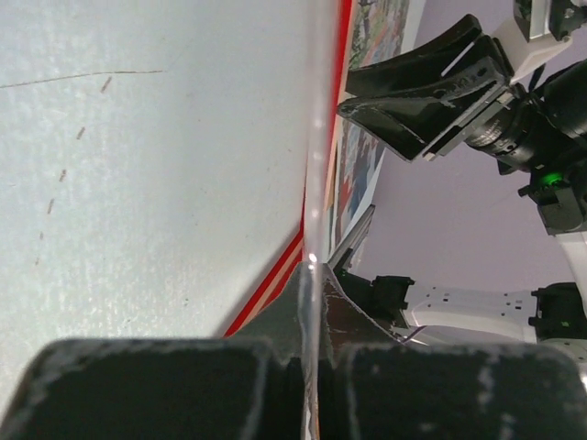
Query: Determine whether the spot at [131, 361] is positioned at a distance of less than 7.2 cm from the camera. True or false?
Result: True
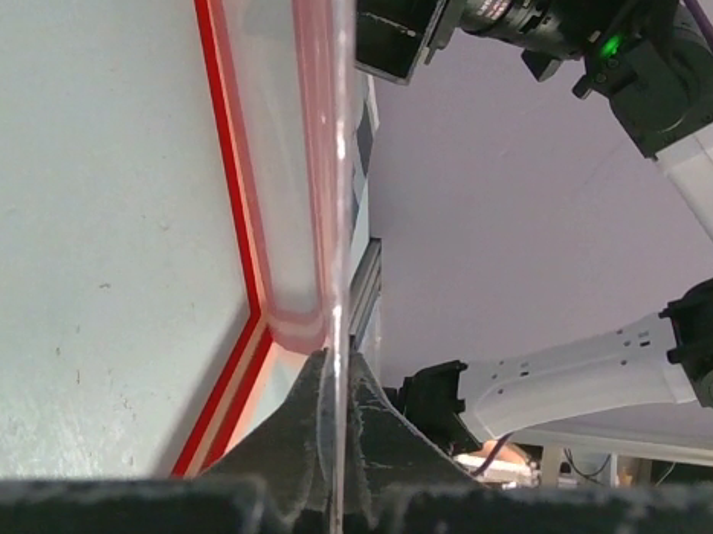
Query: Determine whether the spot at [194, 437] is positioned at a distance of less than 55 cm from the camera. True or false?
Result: True
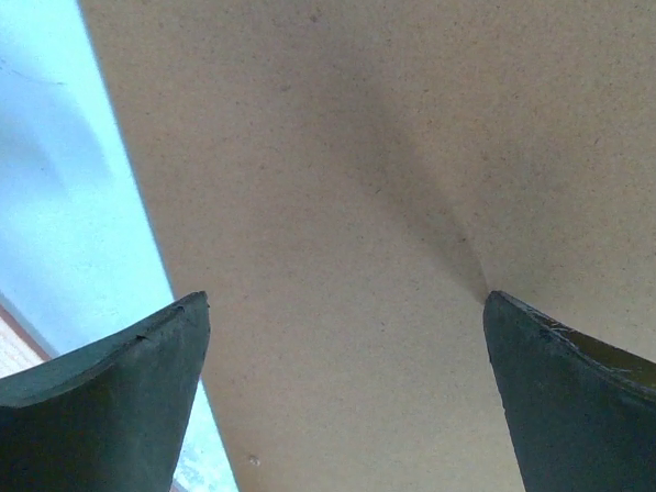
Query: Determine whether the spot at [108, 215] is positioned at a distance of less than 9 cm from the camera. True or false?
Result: False
